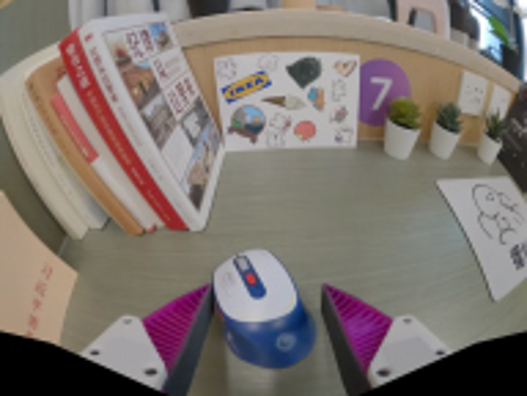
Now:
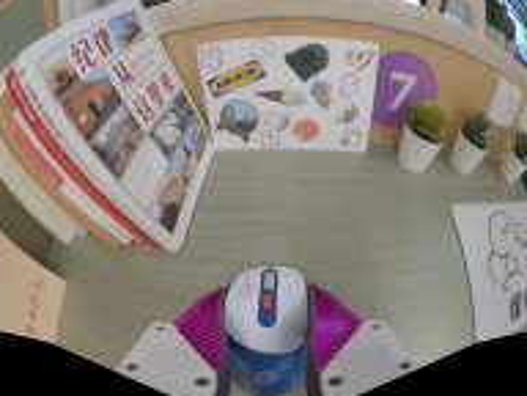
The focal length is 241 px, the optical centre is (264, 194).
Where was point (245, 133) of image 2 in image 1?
[253, 135]
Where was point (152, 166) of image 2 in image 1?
[182, 148]
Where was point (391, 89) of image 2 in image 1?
[372, 91]
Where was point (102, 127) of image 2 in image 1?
[148, 104]
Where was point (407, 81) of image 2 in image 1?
[385, 84]
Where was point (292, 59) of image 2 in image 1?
[292, 69]
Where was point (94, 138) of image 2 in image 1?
[143, 110]
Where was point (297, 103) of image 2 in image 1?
[297, 106]
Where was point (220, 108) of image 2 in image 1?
[232, 113]
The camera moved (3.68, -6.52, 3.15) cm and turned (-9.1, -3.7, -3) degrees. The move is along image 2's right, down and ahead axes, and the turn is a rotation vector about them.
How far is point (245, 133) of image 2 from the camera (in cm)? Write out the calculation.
Same point in image 1: (253, 135)
Lens distortion: small
With the camera's turn undone = (253, 135) rotated by (9.1, 3.7, 3) degrees = (273, 92)
Disparity in y = 92 - 133 = -41 px
Pixels from centre = 92 - 194 = -102 px
Depth = (focal length × move down - pixels from centre × move ahead) / disparity = (241 × (-6.52) - (-102) × 3.15) / (-41) = (-1571.32 - (-321.3)) / (-41) = -1250.02 / (-41) = 30.5 cm
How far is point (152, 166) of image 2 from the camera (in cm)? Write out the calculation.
Same point in image 1: (182, 148)
Lens distortion: too large to triangulate
Depth by eye ≈ 20.8 cm
